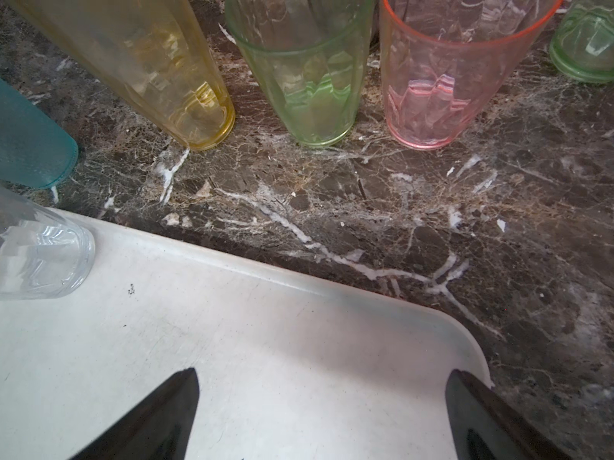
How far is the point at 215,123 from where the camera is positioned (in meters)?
0.225

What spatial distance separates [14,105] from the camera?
0.222 meters

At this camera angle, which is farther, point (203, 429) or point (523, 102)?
point (523, 102)

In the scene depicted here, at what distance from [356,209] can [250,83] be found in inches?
6.30

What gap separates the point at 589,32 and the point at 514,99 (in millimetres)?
52

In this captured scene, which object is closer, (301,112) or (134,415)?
(134,415)

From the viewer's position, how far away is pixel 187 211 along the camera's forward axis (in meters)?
0.226

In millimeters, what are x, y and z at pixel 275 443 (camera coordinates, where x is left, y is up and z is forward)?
(19, -125, 159)

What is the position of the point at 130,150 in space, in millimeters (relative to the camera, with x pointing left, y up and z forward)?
(167, 70, 259)

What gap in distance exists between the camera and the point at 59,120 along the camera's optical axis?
0.289 meters

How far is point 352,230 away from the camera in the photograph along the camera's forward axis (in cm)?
19.3

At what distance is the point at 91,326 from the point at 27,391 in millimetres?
61

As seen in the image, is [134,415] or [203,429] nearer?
[134,415]

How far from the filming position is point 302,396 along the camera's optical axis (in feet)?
0.536

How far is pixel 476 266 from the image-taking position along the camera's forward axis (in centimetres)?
16.9

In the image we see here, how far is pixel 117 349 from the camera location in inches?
7.78

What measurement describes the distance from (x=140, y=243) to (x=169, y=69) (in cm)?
12.6

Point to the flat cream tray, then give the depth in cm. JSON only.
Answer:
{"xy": [273, 318], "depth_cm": 18.1}
